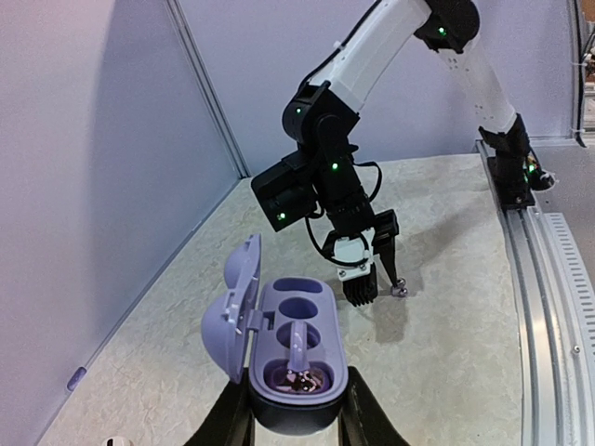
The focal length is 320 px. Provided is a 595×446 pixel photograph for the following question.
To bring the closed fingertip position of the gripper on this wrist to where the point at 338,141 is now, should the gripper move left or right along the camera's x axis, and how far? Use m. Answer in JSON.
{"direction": "right", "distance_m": 0.047}

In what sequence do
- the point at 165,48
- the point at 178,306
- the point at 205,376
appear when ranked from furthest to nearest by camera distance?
the point at 165,48 → the point at 178,306 → the point at 205,376

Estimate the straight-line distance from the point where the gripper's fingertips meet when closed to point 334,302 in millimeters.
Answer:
31

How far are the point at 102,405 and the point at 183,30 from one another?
3.178ft

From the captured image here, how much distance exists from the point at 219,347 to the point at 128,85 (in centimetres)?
78.5

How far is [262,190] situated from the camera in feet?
1.16

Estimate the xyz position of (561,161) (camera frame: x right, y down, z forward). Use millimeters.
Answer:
(610, -132, 540)

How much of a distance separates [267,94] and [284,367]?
2.909 feet

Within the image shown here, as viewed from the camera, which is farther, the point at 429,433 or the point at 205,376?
the point at 205,376

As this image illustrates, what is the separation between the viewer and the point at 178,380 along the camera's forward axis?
1.396 feet

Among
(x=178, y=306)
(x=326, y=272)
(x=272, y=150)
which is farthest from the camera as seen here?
(x=272, y=150)

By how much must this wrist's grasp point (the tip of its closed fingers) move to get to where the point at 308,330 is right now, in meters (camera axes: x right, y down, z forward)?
(0.004, -0.017, 0.003)

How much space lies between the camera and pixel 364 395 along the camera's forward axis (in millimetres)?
74

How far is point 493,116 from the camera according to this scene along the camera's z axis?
17.11 inches

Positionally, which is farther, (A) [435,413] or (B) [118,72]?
(B) [118,72]

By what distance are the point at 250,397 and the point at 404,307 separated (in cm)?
38.6

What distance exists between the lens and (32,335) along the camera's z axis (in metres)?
0.42

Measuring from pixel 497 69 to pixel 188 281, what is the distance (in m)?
0.87

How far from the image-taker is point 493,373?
28.9 cm

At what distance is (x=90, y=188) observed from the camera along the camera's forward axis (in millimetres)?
573

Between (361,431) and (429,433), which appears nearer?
(361,431)

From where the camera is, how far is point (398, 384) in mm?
327

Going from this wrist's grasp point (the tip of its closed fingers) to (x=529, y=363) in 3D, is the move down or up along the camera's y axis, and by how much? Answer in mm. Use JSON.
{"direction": "down", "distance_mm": 118}

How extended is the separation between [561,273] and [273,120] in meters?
0.82

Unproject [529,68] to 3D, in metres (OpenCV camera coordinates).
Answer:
(0.569, -0.365, 0.562)

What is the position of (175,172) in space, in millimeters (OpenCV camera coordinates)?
(-320, -123, 797)

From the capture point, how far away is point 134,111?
67.5 centimetres
